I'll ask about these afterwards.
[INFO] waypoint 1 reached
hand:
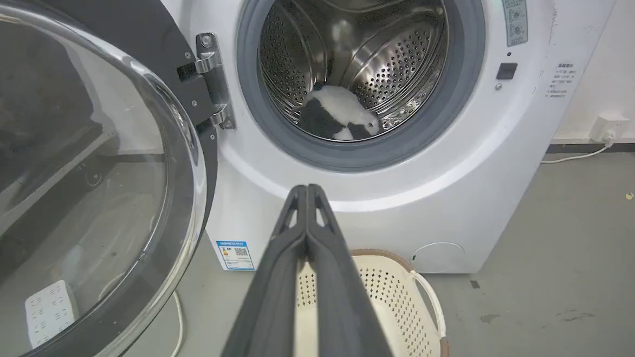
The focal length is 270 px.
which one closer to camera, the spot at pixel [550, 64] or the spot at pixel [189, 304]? The spot at pixel [550, 64].
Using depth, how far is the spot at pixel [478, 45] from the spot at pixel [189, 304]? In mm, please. 753 mm.
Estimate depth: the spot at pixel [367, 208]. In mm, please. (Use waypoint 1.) 503 mm.
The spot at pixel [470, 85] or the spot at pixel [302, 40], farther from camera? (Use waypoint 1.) The spot at pixel [302, 40].
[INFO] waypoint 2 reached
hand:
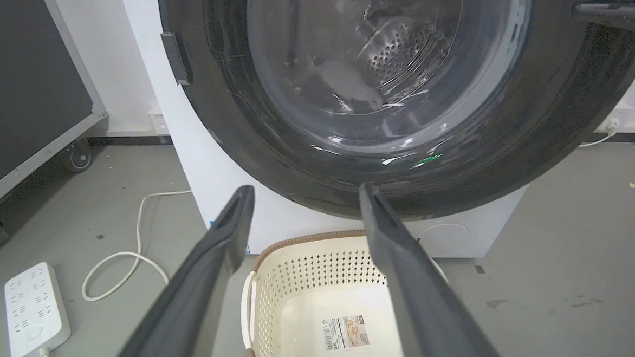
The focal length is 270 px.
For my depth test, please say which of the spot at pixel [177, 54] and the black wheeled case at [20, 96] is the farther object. The black wheeled case at [20, 96].
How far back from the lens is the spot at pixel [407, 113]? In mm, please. 397 mm.
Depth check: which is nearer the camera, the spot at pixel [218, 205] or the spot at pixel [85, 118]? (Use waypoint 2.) The spot at pixel [218, 205].
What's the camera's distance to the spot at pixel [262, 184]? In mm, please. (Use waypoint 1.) 481 mm.
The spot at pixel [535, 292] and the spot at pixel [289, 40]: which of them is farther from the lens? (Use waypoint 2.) The spot at pixel [535, 292].
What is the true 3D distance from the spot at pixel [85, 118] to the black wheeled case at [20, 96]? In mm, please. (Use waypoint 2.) 231 mm.
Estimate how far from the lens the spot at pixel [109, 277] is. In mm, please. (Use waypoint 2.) 614 mm.
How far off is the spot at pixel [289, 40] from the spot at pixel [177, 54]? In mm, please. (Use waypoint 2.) 144 mm.
